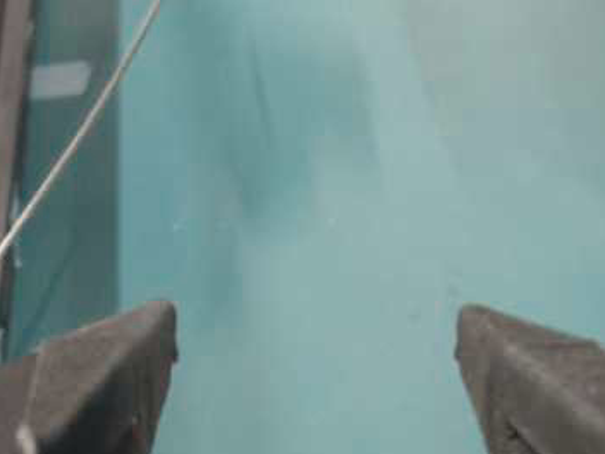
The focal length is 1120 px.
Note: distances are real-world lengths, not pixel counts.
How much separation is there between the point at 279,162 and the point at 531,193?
0.09 meters

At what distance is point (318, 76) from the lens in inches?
16.29

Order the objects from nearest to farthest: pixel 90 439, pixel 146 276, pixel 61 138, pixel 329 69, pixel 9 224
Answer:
pixel 90 439 < pixel 9 224 < pixel 146 276 < pixel 61 138 < pixel 329 69

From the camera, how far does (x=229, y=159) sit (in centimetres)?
37.6

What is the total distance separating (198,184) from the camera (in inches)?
14.40

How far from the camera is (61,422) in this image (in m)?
0.09

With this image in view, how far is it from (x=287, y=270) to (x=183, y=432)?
68 mm

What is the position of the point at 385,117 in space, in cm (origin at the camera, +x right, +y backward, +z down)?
(3.0, -40.0, -3.9)

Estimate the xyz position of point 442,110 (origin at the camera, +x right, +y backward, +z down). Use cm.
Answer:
(5.0, -40.5, -4.2)

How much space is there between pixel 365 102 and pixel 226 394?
141 mm

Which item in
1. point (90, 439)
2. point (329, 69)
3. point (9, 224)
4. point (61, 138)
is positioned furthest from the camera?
point (329, 69)

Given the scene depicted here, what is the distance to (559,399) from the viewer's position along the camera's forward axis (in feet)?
0.36

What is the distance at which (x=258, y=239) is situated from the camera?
35.0 cm

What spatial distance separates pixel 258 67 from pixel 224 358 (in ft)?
0.45

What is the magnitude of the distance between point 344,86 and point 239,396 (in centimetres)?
14.6

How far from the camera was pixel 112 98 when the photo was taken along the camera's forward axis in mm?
393

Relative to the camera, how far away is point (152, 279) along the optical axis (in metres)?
0.33

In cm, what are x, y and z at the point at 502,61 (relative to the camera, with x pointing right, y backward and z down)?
(7.6, -43.0, -6.3)

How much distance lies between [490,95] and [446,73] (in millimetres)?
19

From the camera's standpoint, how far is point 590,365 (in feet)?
0.38

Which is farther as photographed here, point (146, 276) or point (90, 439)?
point (146, 276)

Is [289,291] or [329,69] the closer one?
[289,291]

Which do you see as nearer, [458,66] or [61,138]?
[61,138]
